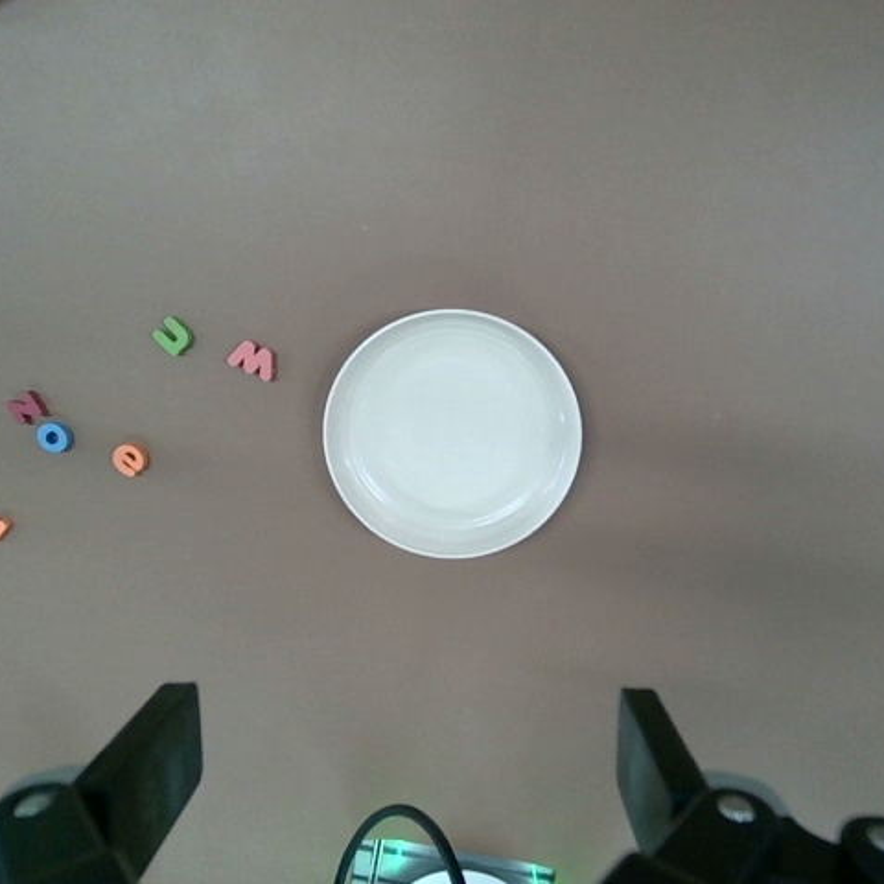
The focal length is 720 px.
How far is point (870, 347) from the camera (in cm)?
53.7
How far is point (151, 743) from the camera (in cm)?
12.6
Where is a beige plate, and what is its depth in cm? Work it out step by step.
Location: (453, 433)
Edges: (323, 434), (582, 434)
Size in the image = 582 − 323 = 259 px
Real size ≈ 20.0 cm
Depth = focal length × real size ÷ size in the image = 720 × 20.0 ÷ 259 = 55.6 cm
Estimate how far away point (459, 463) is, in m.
0.574
